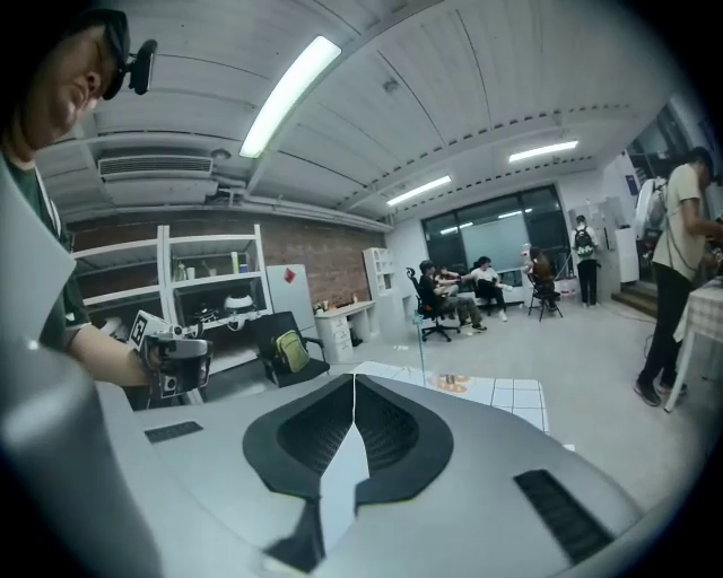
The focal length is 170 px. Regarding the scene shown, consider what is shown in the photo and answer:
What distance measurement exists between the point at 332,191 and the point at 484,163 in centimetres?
282.7

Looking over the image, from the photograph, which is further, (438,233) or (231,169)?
(438,233)

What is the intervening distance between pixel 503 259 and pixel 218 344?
5338mm

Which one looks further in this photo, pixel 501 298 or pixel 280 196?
pixel 501 298

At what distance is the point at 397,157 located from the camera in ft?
6.90

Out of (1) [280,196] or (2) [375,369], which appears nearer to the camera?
(2) [375,369]

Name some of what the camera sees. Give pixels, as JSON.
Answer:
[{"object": "stick", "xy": [420, 352]}]

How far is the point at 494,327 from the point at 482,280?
3.463 ft

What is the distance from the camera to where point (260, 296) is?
1.87 meters

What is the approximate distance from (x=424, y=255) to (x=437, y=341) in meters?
2.46

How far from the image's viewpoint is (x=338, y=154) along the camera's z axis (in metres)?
1.87

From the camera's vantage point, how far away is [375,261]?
379.7cm

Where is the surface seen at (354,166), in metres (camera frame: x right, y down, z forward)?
(-0.102, -1.804, 2.184)

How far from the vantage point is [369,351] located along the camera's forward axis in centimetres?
260.8

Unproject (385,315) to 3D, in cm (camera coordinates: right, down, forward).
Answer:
(51.5, 55.4, 349.9)

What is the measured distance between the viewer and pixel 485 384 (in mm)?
367

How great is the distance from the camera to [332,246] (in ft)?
10.79

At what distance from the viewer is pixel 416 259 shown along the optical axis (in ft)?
14.10
